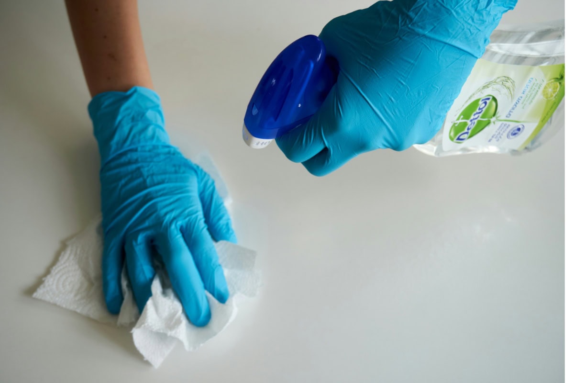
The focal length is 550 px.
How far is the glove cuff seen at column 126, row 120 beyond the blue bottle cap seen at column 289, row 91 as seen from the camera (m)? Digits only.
0.138
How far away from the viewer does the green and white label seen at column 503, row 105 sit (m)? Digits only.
0.470
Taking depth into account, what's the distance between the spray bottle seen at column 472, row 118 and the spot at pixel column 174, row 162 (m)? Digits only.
0.257
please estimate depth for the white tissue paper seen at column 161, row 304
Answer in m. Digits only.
0.411
